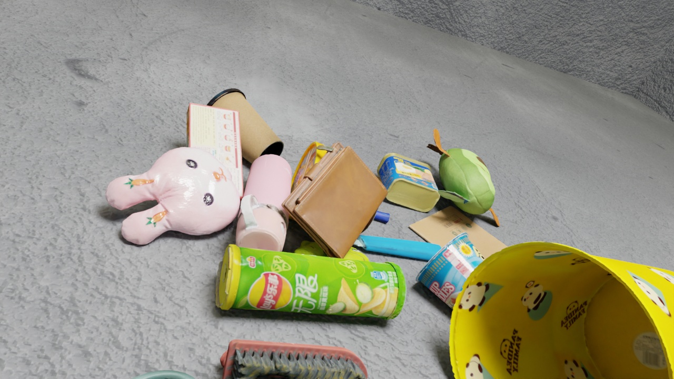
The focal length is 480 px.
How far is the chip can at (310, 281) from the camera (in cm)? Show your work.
Opposite edges: (216, 276), (405, 287)
True size across the line of sight ≈ 22.2 cm
Size in the image = √((405 - 216)² + (287 - 276)²) = 189 px
Distance = focal length × true size / size in the image = 480 × 22.2 / 189 = 56.4 cm
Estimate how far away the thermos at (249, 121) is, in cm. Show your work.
Opposite edges: (226, 89), (279, 155)
True size across the line of sight ≈ 14.3 cm
Size in the image = √((279 - 226)² + (155 - 89)²) = 85 px
Distance = focal length × true size / size in the image = 480 × 14.3 / 85 = 80.8 cm
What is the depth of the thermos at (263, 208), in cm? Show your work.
Opposite edges: (272, 154), (258, 249)
True size across the line of sight ≈ 13.0 cm
Size in the image = √((272 - 258)² + (249 - 154)²) = 96 px
Distance = focal length × true size / size in the image = 480 × 13.0 / 96 = 65.0 cm
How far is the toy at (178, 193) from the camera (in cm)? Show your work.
Opposite edges: (120, 229), (234, 182)
True size across the line of sight ≈ 15.6 cm
Size in the image = √((234 - 120)² + (229 - 182)²) = 123 px
Distance = focal length × true size / size in the image = 480 × 15.6 / 123 = 60.9 cm
